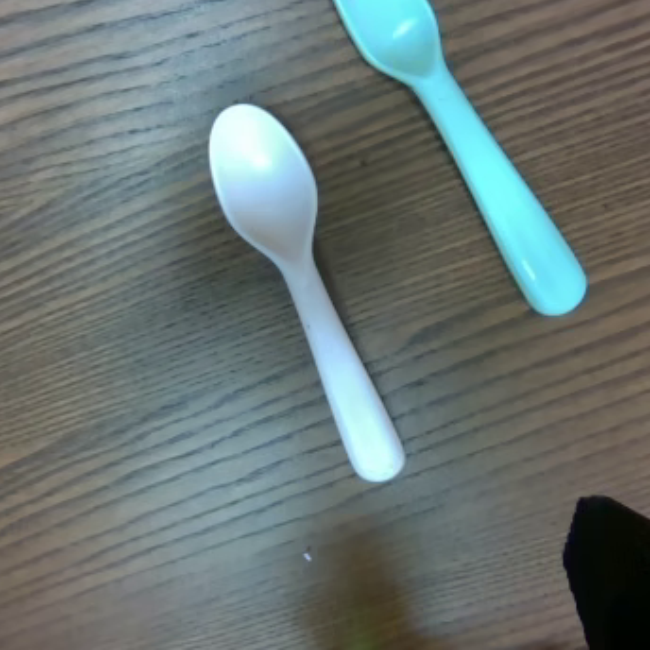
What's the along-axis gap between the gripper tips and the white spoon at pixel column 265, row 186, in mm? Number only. 129
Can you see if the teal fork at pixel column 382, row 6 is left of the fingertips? no
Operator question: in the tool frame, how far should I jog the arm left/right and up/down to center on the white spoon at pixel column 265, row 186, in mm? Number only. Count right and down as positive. [-1, -23]
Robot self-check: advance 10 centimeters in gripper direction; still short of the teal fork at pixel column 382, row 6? yes
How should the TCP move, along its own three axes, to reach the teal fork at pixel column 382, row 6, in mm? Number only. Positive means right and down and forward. [35, -77, 140]
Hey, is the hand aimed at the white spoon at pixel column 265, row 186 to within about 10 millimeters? no
